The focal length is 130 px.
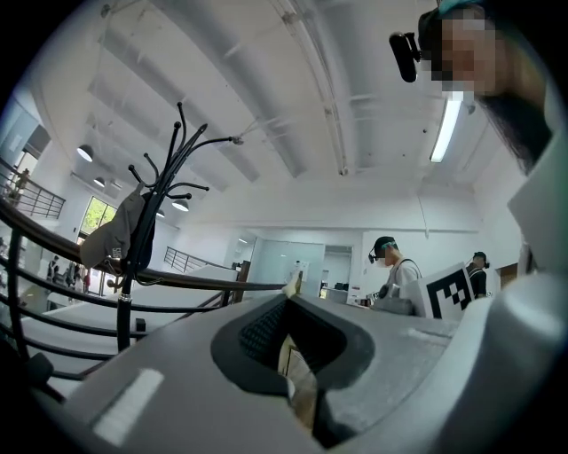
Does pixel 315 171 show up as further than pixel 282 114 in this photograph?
Yes

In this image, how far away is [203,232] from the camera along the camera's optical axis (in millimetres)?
4269

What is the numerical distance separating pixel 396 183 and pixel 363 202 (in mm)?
868

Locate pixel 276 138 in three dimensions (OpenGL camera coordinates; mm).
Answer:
(-190, 1789, -2354)

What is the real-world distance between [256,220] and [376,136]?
3.06 m

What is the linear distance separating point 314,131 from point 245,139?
57.84 inches

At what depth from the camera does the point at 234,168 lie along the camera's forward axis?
11.074 feet

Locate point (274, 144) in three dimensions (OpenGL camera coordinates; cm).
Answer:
(-22.5, 166.5, -239.0)

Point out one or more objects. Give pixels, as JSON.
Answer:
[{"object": "strap", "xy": [297, 380]}]

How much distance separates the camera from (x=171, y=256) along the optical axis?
4.46 meters

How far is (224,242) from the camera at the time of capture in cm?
369.6

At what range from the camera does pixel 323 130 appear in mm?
2006

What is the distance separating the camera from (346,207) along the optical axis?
2456 millimetres

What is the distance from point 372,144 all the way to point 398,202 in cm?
117.8

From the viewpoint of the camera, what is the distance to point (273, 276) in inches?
176.47

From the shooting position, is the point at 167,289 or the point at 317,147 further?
the point at 317,147

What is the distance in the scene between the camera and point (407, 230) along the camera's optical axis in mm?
1832

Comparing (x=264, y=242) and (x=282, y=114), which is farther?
(x=264, y=242)
